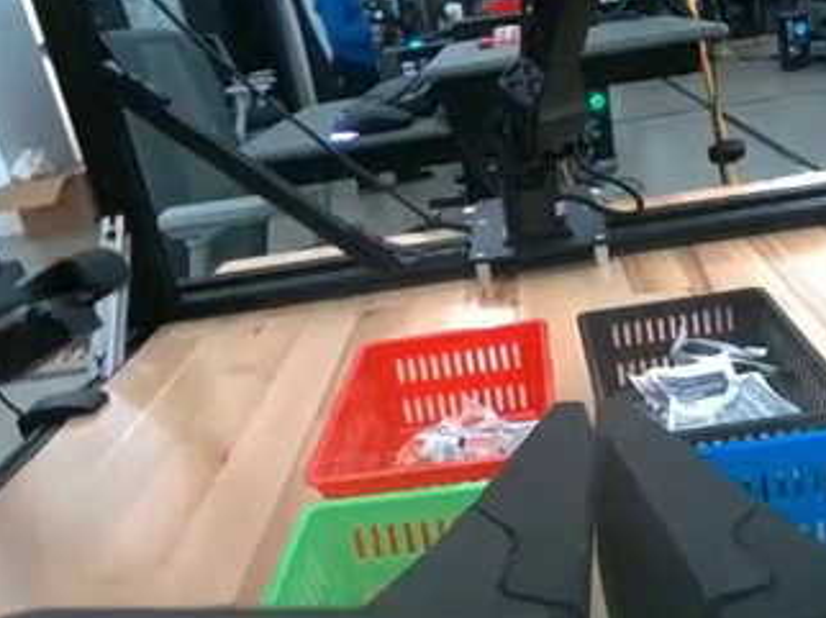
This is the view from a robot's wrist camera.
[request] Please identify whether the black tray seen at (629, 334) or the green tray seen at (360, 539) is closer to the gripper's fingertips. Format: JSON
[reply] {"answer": "green tray"}
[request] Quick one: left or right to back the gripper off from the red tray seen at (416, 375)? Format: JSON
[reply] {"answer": "right"}
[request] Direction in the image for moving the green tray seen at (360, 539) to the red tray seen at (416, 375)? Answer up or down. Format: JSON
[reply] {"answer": "up"}
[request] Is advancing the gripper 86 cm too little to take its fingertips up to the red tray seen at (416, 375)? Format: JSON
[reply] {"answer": false}
